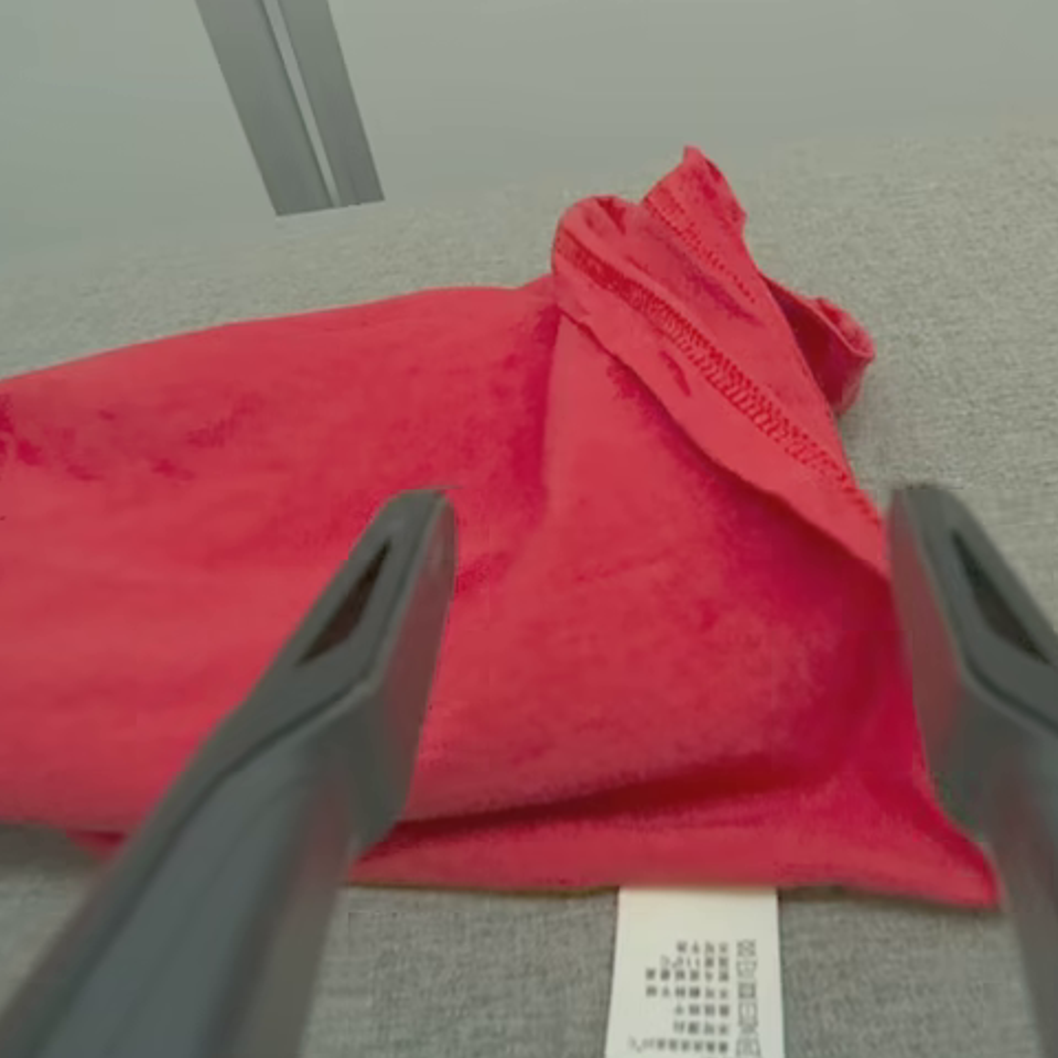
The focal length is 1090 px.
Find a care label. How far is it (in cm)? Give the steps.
Pixel: (693, 957)
Edges: (613, 990), (779, 990)
Size in pixels = 779 - 613 = 166 px
True size ≈ 2.5 cm
Depth = focal length * true size / size in pixels = 1090 * 2.5 / 166 = 16.4 cm
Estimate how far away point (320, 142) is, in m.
0.724
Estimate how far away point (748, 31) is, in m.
0.689
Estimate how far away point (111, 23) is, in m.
0.670
